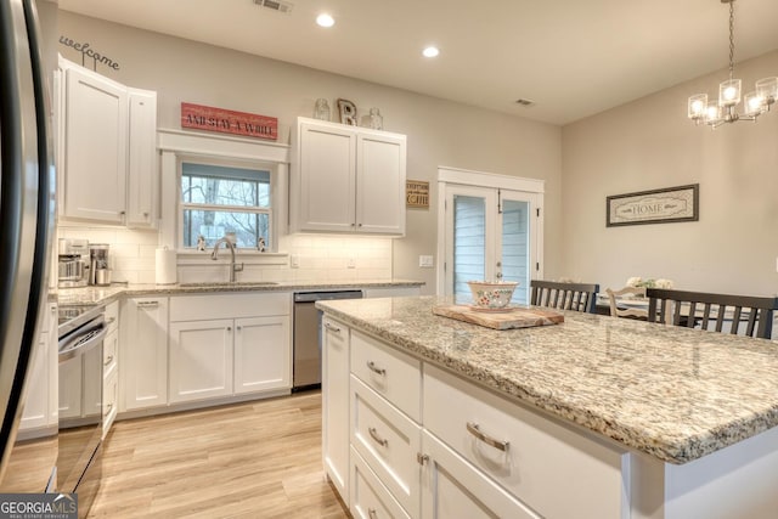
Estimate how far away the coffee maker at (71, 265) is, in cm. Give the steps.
Edges: (74, 238), (73, 286)
Real size ≈ 31.8 cm
Size in pixels = sqrt((74 - 73)^2 + (286 - 238)^2) = 48 px
Focal length ≈ 390 px
Distance from the camera = focal length * real size / size in pixels = 390 * 31.8 / 48 = 258.4 cm
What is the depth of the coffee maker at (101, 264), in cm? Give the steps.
Edges: (100, 243), (99, 285)
Real size ≈ 30.1 cm
Size in pixels = sqrt((100 - 99)^2 + (285 - 243)^2) = 42 px
Distance from the camera = focal length * real size / size in pixels = 390 * 30.1 / 42 = 279.5 cm
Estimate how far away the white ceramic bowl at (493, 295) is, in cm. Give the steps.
Edges: (467, 284), (518, 285)
Real size ≈ 18.6 cm
Size in pixels = sqrt((518 - 467)^2 + (285 - 284)^2) = 51 px
Distance from the camera = focal length * real size / size in pixels = 390 * 18.6 / 51 = 142.2 cm
